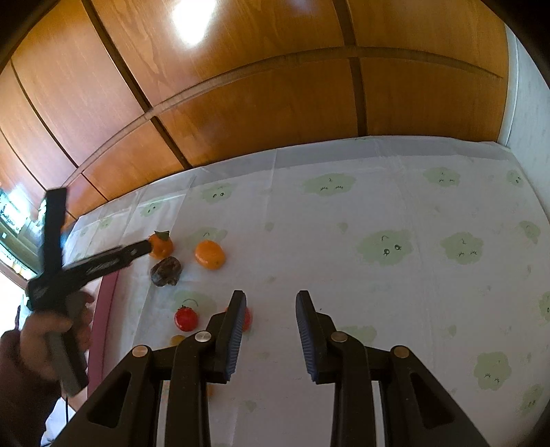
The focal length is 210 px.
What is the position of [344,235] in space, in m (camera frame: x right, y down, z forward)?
(0.083, -0.006, 0.231)

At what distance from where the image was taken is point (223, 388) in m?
0.172

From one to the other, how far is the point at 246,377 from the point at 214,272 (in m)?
0.132

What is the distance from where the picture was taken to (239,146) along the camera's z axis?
0.390m

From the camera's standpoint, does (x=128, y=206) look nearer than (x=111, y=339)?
No

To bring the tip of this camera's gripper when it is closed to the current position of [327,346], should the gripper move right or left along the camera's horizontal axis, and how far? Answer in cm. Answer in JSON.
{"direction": "right", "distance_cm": 2.2}

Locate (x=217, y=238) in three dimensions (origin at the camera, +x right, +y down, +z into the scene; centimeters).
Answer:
(-7.3, -0.3, 28.5)

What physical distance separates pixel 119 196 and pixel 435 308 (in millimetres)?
769

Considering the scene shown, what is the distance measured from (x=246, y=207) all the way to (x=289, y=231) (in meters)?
0.081

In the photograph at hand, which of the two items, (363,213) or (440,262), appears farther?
(363,213)

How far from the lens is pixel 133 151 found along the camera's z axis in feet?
1.300

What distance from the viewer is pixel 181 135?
371 mm

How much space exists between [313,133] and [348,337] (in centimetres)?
36.4

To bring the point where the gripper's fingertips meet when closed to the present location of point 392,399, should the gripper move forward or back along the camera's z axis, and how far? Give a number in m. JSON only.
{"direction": "back", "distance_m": 0.081}

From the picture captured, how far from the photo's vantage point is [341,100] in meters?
0.285

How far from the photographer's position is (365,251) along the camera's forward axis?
21.2 centimetres

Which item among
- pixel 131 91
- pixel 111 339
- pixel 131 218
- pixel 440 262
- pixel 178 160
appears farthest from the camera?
pixel 178 160

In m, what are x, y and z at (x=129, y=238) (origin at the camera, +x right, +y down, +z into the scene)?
(-0.283, -0.004, 0.356)

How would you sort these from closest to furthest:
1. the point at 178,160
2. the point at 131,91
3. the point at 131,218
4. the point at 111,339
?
the point at 111,339 → the point at 131,91 → the point at 131,218 → the point at 178,160

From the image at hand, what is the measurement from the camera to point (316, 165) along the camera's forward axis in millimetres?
306

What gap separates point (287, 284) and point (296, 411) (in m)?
0.131

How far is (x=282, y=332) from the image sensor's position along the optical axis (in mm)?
193

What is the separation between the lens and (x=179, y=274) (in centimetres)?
27.1

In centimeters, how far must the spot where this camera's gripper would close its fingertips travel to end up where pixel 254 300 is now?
9.7

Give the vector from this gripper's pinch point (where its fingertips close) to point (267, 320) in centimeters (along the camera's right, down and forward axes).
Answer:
(-0.4, 4.4, 7.5)

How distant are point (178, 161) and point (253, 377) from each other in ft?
1.470

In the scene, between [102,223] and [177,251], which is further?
[102,223]
